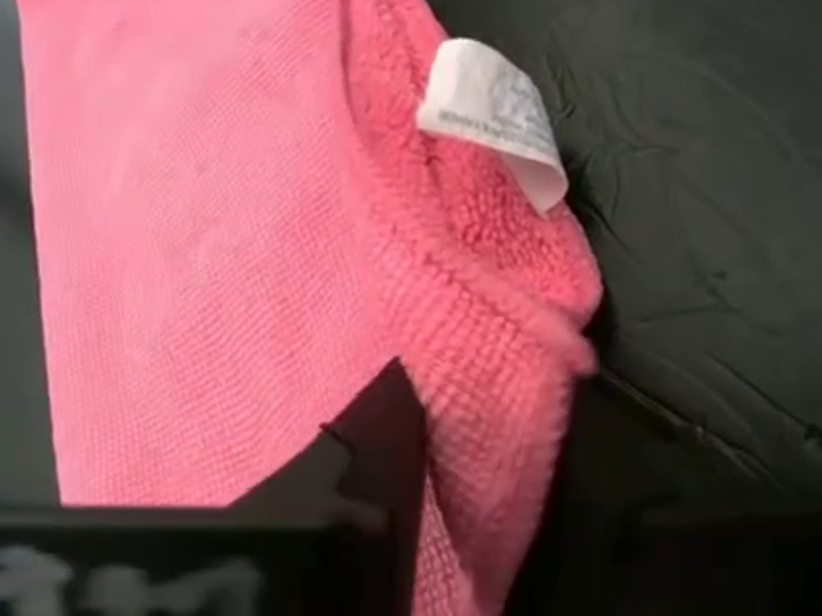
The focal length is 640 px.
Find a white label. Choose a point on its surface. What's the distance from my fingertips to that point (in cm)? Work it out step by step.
Where the fingertips would meet: pixel (462, 374), depth ≈ 10.9 cm
White label: pixel (494, 115), depth ≈ 11.4 cm
Ahead = object depth - fingertip depth = 11.4 - 10.9 = 0.5 cm
Right of the fingertips ≈ 0.6 cm
Down from the fingertips ≈ -4.5 cm
Straight-line distance = sqrt(ahead^2 + right^2 + down^2) = sqrt(0.5^2 + 0.6^2 + (-4.5)^2) = 4.6 cm
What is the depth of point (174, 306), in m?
0.159
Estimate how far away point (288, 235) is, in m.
0.146
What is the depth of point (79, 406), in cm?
16.5
